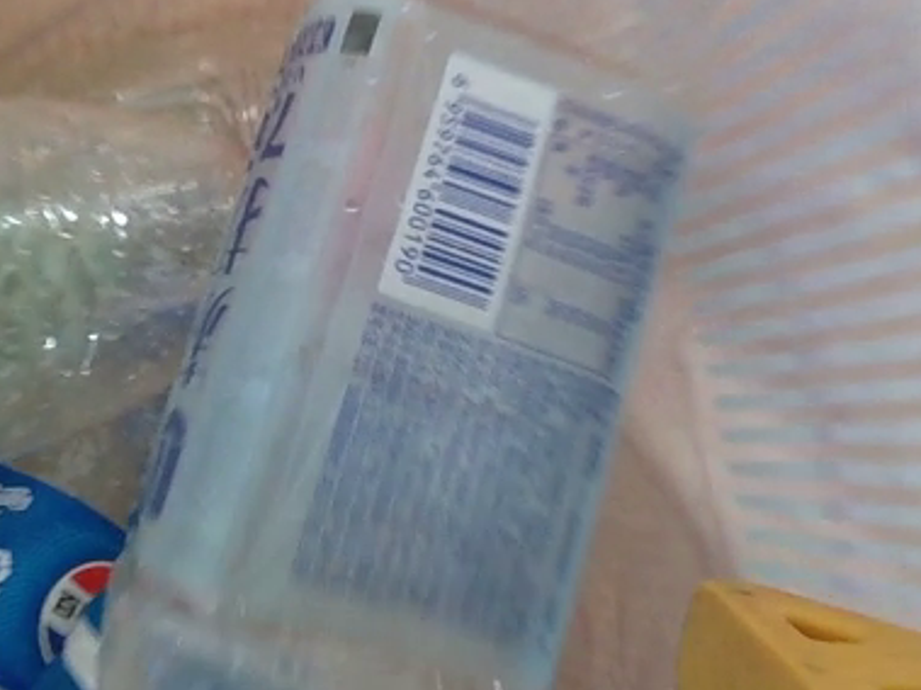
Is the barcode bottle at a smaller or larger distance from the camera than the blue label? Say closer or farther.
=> Closer
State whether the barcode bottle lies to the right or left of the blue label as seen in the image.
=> Right
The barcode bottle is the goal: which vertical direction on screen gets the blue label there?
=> Up
